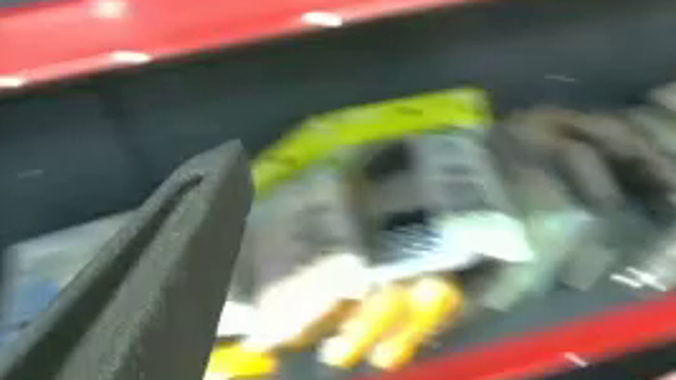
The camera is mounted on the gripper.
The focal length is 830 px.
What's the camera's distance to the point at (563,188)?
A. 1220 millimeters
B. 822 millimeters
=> B. 822 millimeters
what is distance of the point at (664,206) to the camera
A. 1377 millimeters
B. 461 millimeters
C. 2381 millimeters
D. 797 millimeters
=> D. 797 millimeters
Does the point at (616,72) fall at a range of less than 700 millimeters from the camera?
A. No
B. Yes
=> A. No
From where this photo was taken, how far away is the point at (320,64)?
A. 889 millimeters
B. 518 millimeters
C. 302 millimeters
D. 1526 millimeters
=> A. 889 millimeters
